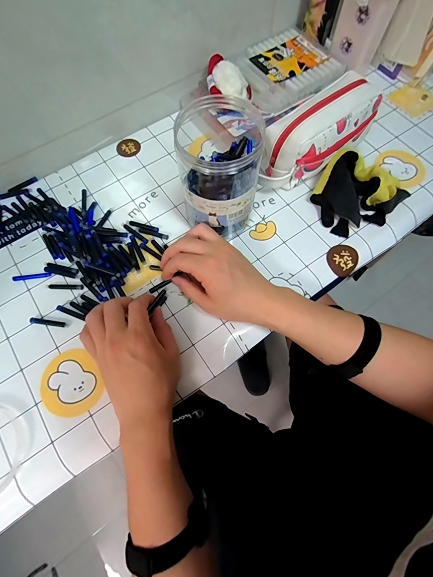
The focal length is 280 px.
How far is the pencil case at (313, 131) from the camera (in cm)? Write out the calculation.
Endpoints: (258, 181), (382, 95)
Physical size ~ 22.7 cm
Apparent size = sqrt((382 - 258)**2 + (181 - 95)**2) = 151 px
Distance = focal length * physical size / apparent size = 280 * 22.7 / 151 = 42.1 cm
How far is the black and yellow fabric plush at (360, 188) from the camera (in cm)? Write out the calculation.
Endpoints: (385, 170), (330, 232)
Physical size ~ 12.3 cm
Apparent size = sqrt((385 - 330)**2 + (232 - 170)**2) = 83 px
Distance = focal length * physical size / apparent size = 280 * 12.3 / 83 = 41.5 cm
